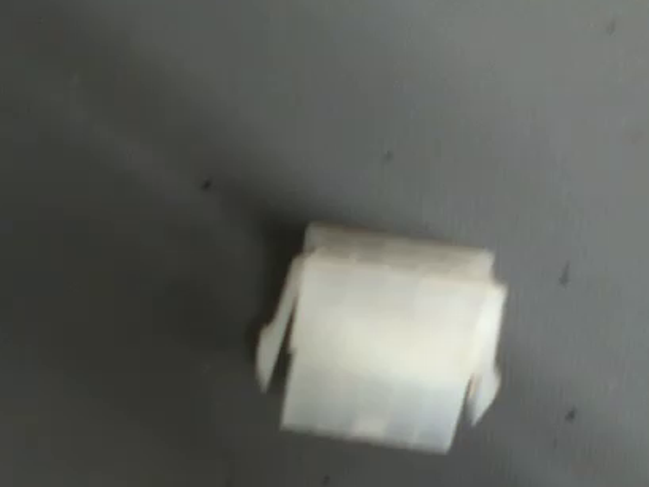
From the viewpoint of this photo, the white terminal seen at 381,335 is 0.118 m away.
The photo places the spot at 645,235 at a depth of 0.126 m.
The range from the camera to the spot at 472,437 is 0.137 m.
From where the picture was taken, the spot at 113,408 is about 0.134 m away.
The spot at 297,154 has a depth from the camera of 0.121 m.
